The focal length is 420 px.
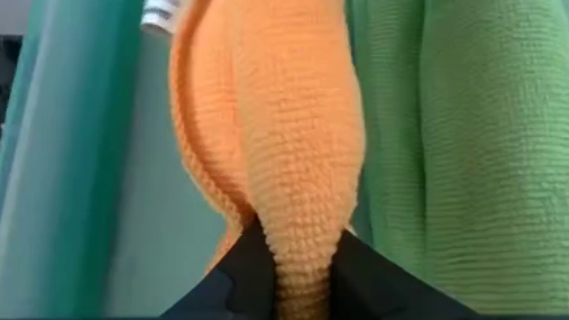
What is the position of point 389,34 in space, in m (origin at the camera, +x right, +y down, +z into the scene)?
(0.040, -0.049, 0.167)

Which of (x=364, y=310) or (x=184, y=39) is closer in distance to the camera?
(x=364, y=310)

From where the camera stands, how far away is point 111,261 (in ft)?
0.523

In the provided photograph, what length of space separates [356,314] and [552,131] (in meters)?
0.088

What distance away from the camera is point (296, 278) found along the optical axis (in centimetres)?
7.9

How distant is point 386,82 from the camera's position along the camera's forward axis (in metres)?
0.163

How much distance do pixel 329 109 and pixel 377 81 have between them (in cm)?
8.0

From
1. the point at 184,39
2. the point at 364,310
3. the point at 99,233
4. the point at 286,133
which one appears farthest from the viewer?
the point at 99,233

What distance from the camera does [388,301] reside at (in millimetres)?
63

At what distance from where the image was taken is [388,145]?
0.158 metres

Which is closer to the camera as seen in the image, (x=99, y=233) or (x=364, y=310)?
(x=364, y=310)

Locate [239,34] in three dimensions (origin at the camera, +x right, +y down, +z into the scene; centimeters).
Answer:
(-1.1, -2.9, 9.8)

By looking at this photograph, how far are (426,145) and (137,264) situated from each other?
0.376 feet

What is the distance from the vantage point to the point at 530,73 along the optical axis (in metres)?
0.126

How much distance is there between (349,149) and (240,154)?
2.5cm

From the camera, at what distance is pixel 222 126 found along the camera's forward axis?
0.104 metres

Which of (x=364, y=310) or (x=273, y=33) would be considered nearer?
(x=364, y=310)

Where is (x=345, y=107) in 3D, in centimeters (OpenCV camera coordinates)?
(1.3, -1.1, 9.4)

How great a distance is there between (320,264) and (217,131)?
43 mm

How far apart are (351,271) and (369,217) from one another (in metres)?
0.086

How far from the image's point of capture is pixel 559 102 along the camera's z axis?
0.123 metres

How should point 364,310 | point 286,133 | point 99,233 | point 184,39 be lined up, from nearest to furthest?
point 364,310 < point 286,133 < point 184,39 < point 99,233

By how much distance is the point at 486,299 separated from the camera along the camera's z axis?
120 millimetres
